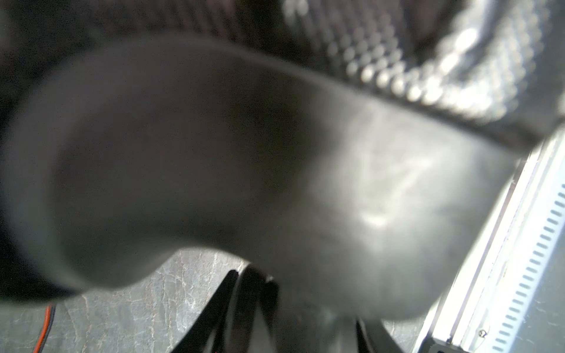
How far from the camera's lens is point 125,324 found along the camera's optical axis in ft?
0.79

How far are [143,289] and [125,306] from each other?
0.03 metres

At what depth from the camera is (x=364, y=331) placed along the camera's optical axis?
5.3 cm

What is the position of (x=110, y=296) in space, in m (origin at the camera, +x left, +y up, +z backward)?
(0.208, -0.139, -0.236)

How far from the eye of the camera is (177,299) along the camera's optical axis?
0.24 metres

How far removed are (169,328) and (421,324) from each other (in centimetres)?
32.1

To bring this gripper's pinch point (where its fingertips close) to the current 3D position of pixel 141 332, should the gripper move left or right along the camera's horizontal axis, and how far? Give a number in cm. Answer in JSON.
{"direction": "left", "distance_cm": 17.5}

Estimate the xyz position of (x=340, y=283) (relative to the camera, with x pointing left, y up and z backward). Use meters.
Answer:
(-0.015, -0.028, -0.054)

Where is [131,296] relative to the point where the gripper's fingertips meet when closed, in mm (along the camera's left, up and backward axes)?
(184, -89, -142)

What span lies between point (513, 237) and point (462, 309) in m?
0.11

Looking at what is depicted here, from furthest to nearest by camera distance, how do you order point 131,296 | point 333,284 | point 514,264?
point 514,264 → point 131,296 → point 333,284

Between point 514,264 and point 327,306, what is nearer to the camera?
point 327,306

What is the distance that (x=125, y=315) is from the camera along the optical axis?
0.24m

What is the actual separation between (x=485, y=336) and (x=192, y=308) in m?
0.39

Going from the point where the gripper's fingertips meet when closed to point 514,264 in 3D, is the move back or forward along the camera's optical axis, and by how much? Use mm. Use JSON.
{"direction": "forward", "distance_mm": 165}

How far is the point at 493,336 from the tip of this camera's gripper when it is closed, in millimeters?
362

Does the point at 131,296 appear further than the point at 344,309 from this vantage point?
Yes

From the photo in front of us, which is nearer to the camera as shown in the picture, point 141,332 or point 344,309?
point 344,309

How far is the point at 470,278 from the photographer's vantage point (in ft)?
0.85

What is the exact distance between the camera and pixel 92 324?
0.24 metres

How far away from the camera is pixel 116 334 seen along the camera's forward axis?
24.0 centimetres

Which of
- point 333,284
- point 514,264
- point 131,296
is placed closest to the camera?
point 333,284

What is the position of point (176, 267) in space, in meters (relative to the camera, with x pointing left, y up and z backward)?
(0.130, -0.107, -0.237)

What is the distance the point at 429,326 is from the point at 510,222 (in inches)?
6.48

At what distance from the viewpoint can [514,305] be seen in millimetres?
263

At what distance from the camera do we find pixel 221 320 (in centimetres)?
6.5

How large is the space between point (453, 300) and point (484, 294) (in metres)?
0.04
